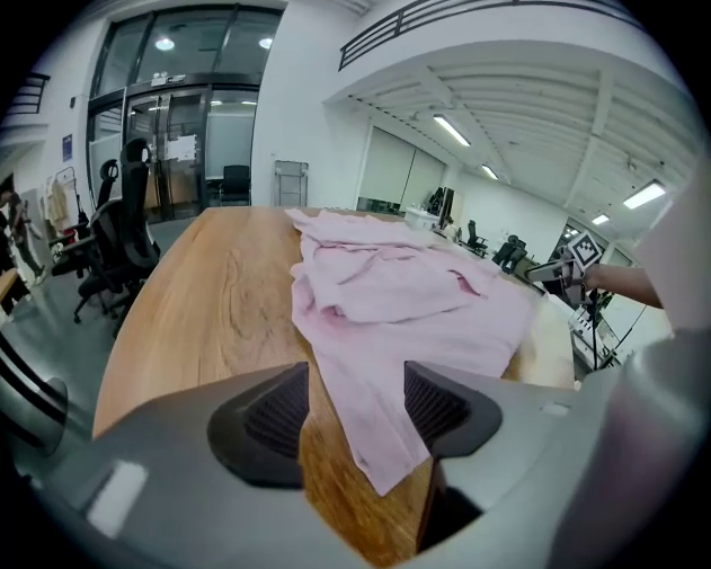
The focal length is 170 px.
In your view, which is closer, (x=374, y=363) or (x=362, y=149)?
(x=374, y=363)

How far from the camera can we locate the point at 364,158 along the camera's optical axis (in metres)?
3.306

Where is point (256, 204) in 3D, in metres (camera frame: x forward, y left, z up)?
(2.784, 1.890, 1.526)

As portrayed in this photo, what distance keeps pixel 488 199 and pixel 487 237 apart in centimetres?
129.2

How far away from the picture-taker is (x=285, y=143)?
242.6 centimetres

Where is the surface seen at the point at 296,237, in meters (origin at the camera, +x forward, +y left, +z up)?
(0.402, 0.146, 0.118)

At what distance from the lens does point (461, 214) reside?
558.4 centimetres

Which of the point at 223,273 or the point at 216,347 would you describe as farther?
the point at 223,273

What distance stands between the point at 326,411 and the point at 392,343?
9.8 centimetres

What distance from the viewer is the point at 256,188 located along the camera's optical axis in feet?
8.647

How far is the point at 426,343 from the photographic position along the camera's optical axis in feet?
0.623

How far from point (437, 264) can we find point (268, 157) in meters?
3.516

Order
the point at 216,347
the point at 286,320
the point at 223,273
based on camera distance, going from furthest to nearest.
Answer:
1. the point at 223,273
2. the point at 286,320
3. the point at 216,347

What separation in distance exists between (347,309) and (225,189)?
11.804 feet

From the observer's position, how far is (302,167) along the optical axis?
278.4cm

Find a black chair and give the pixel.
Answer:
(113, 249)

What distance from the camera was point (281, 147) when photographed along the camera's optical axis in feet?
7.959

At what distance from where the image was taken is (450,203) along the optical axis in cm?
517.4
